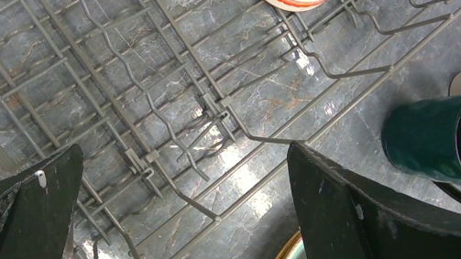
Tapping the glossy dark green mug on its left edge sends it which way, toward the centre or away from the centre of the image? away from the centre
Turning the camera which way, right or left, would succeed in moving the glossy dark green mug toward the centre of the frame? right
